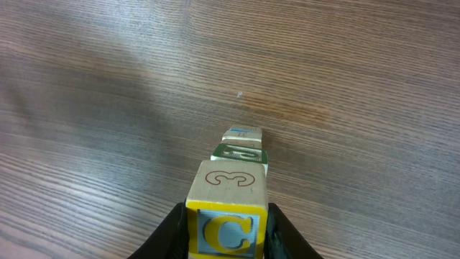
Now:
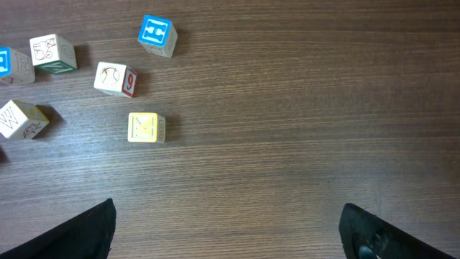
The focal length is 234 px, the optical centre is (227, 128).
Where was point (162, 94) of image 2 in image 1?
out of view
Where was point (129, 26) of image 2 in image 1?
out of view
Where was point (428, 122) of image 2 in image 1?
out of view
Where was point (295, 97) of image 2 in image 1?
out of view
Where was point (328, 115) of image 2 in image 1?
out of view
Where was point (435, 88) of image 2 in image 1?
out of view
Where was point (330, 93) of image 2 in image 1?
out of view
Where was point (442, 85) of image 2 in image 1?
out of view
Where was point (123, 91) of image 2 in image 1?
out of view
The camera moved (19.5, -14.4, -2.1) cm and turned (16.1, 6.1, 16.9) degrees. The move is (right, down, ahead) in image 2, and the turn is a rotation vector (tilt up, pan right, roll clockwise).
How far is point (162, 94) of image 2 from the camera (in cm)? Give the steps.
In image 1: out of view, so can't triangulate
Depth ≈ 27.2 cm
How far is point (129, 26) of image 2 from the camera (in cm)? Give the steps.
In image 1: out of view, so can't triangulate
Depth ≈ 28.1 cm
